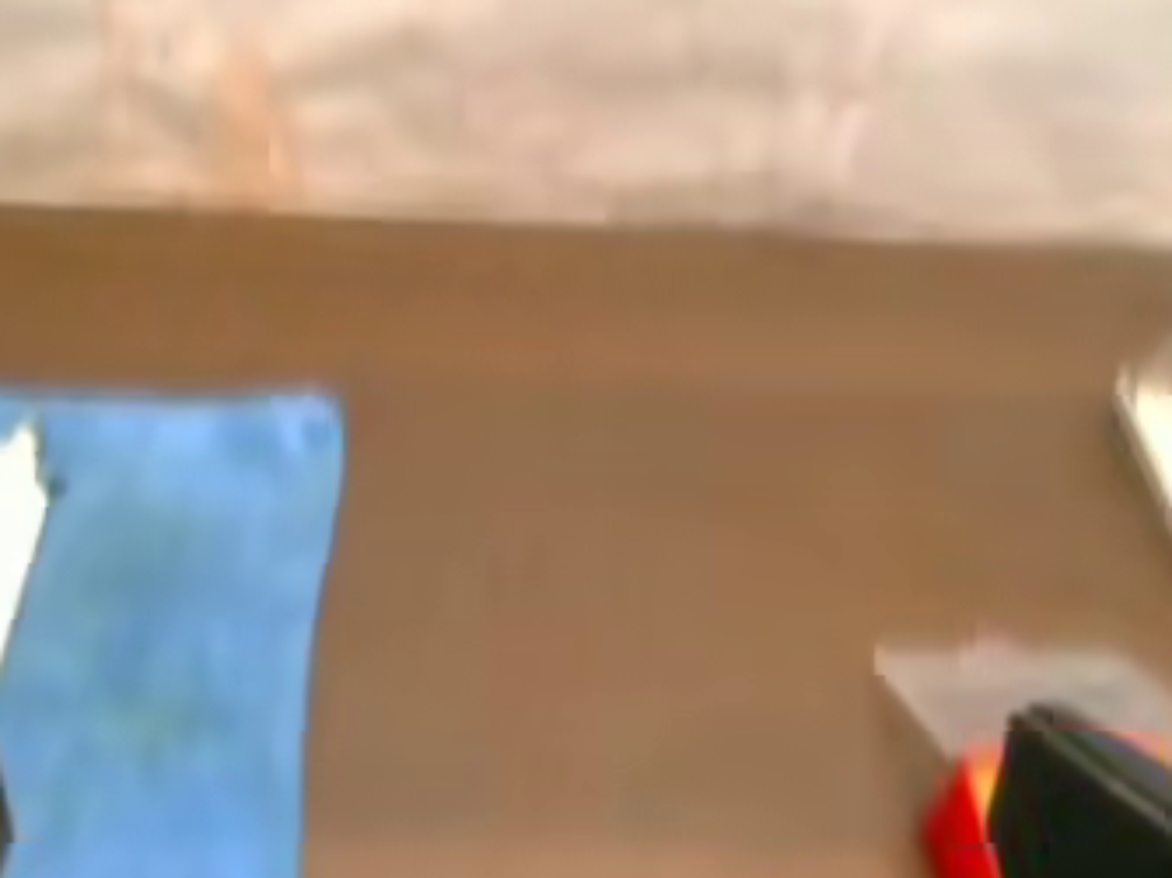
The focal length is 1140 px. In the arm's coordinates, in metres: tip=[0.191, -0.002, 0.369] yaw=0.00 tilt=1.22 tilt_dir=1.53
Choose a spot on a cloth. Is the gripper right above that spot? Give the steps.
Cloth: pixel (162, 669)
Where the gripper would land: below the image
Offset right in the image ≈ -0.117 m
Offset up in the image ≈ 0.187 m
Image right, in the arm's axes = (cos(yaw), sin(yaw)) = (cos(0.00), sin(0.00)) = (1.000, 0.000)
Image up, in the arm's axes = (-sin(yaw), cos(yaw)) = (0.000, 1.000)
Move = offset right * image right + offset up * image up = -0.117 * (1.000, 0.000) + 0.187 * (0.000, 1.000) = (-0.117, 0.187) m
Goal = tip + move = (0.191, -0.002) + (-0.117, 0.187) = (0.074, 0.185) m
Length of the move = sqrt((-0.117)^2 + 0.187^2) = 0.221 m
Lined up (within 0.02 m)? 0.221 >= 0.02, so no
